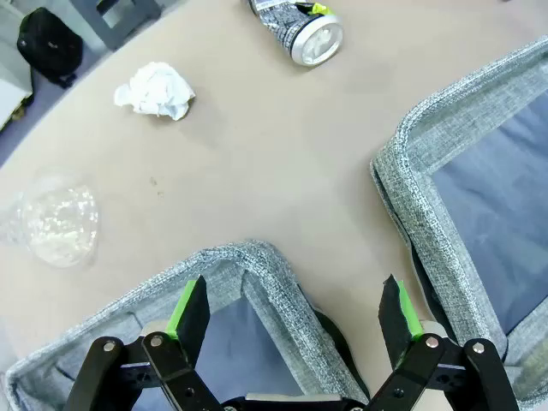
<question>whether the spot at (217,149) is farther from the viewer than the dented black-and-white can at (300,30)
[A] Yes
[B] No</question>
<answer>A</answer>
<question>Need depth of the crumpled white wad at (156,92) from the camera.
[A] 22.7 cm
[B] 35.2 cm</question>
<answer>A</answer>
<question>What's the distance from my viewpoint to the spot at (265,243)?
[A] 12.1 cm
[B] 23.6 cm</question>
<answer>B</answer>
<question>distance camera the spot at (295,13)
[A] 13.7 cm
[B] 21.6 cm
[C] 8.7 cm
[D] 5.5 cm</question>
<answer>B</answer>
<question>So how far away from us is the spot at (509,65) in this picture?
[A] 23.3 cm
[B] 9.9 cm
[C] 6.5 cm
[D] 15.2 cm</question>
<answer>D</answer>
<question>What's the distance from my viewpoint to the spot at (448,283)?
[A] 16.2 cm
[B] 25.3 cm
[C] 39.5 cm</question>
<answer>A</answer>
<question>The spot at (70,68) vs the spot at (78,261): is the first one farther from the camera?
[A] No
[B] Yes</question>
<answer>B</answer>
